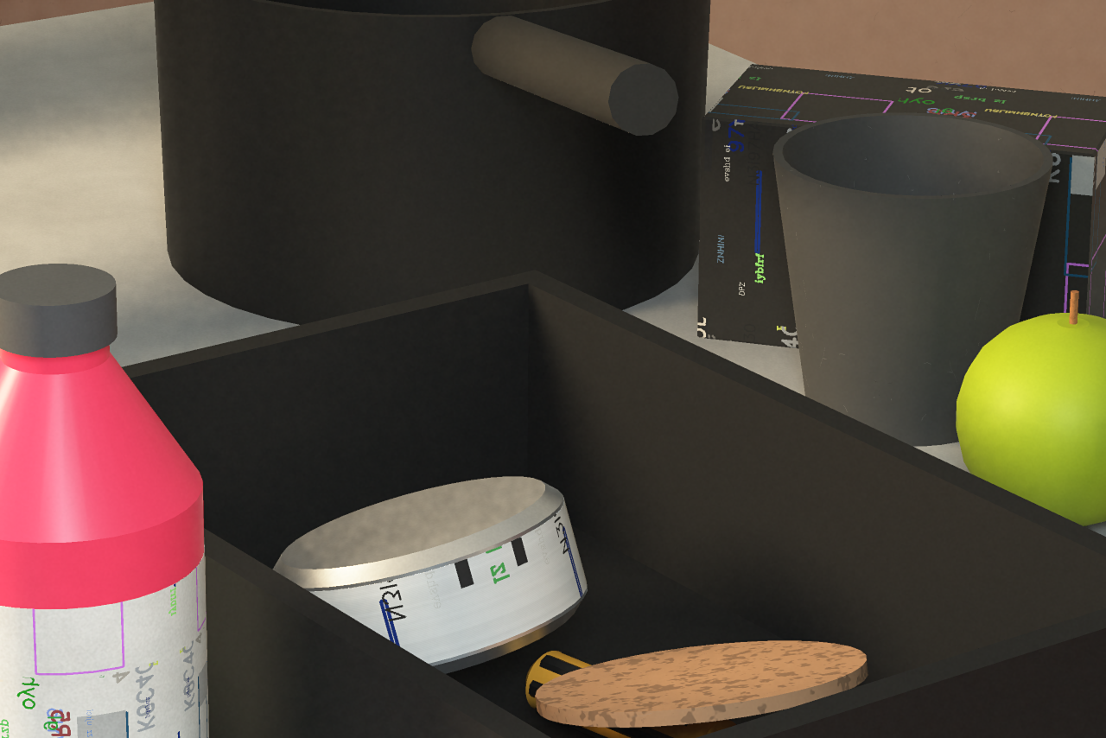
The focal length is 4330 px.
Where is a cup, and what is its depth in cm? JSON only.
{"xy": [905, 257], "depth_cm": 136.7}
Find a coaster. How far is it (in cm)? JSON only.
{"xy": [701, 683], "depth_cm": 113.5}
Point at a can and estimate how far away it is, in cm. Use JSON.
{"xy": [449, 569], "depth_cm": 117.5}
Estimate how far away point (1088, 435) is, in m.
1.30
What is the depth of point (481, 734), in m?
1.03
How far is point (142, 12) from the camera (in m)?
1.86
